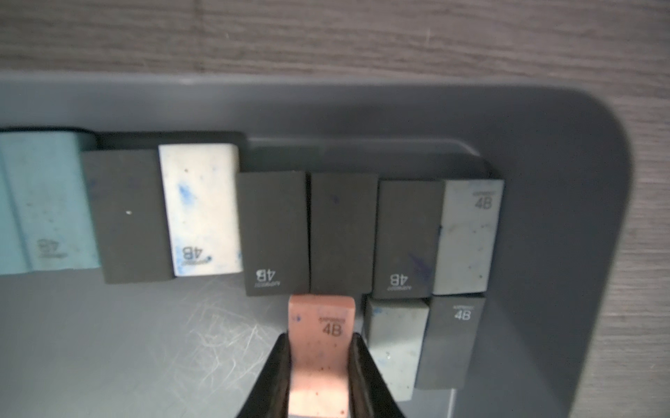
- For this image, determine the depth of the spot at pixel 140,48. Use a full sentence.
- The scene depth at the spot at pixel 140,48 is 8.3 centimeters.
- For this image, determine the depth of the speckled pink eraser at 321,314. Use a full sentence.
- The scene depth at the speckled pink eraser at 321,314 is 8.5 centimeters.
- For this image, determine the depth of the spot at pixel 250,200. Use a full sentence.
- The scene depth at the spot at pixel 250,200 is 8.3 centimeters.
- For this image, determine the depth of the spot at pixel 137,258. Use a full sentence.
- The scene depth at the spot at pixel 137,258 is 8.4 centimeters.
- For this image, determine the depth of the spot at pixel 498,279. Use a full sentence.
- The scene depth at the spot at pixel 498,279 is 9.5 centimeters.
- For this image, determine the depth of the spot at pixel 94,226. Use a full sentence.
- The scene depth at the spot at pixel 94,226 is 8.1 centimeters.
